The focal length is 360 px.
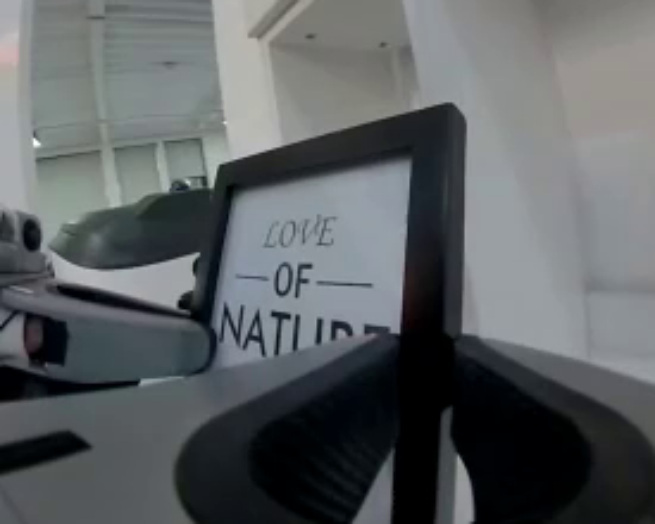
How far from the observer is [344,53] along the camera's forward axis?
0.490 metres

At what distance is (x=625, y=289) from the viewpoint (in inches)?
14.09

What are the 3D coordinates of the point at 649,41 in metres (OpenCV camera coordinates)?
(0.339, -0.225, 0.234)

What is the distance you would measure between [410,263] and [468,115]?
0.193 metres

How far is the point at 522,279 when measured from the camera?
0.304 meters

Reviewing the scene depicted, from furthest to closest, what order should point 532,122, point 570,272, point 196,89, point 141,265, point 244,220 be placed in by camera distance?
1. point 196,89
2. point 141,265
3. point 570,272
4. point 532,122
5. point 244,220

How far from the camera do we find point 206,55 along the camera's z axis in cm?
348.6

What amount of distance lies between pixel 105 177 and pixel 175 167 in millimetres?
1106

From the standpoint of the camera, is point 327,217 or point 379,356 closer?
point 379,356

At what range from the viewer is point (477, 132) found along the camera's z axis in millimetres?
258

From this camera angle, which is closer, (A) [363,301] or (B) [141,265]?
(A) [363,301]

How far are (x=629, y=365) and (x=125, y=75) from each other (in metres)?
4.626

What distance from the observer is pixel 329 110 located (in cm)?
49.3

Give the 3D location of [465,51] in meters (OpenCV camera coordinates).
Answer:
(0.109, -0.173, 0.246)

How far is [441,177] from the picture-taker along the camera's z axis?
0.371ft

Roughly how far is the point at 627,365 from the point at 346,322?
418 mm

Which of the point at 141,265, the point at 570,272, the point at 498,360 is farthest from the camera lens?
the point at 141,265

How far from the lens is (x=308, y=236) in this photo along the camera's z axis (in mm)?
146

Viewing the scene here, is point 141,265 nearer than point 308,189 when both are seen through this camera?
No

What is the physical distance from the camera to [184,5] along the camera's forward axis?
2403mm

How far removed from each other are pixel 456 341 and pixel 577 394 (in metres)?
0.043

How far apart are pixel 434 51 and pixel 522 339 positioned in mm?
268

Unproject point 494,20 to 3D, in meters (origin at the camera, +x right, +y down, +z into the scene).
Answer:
(0.152, -0.230, 0.266)
